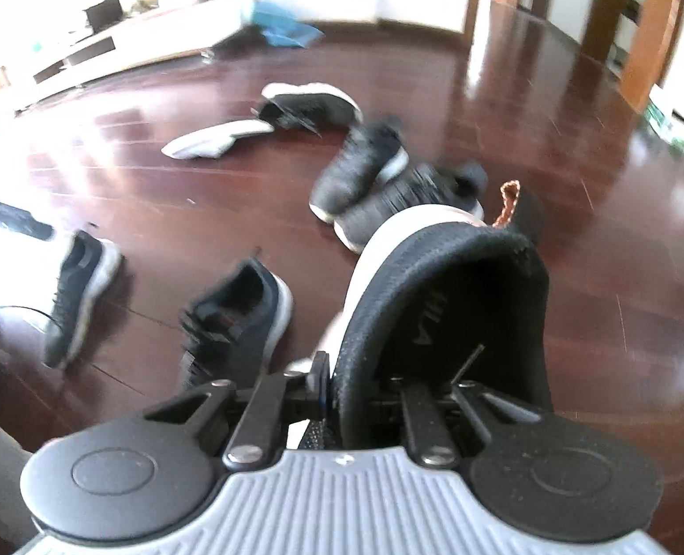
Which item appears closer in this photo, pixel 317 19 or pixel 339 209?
pixel 339 209

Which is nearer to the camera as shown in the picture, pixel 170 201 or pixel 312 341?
pixel 312 341

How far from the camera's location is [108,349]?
1.383 feet

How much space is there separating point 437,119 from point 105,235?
2.727 ft

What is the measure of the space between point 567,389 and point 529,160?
21.24 inches

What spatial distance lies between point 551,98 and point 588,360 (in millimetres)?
1041

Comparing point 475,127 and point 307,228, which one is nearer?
point 307,228

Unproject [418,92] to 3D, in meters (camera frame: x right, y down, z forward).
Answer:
(0.224, -0.548, 0.837)

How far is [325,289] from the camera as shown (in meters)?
0.474

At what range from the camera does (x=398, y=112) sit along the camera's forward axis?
0.761m

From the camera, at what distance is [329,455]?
57 millimetres

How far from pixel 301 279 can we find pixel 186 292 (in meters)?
0.188

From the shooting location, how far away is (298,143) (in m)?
0.685

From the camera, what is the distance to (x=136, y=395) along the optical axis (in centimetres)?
38.2

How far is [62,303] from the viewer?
14.70 inches

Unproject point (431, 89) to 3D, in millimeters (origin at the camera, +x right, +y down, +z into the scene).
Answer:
(271, -573, 850)

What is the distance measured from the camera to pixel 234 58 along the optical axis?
1.104 m
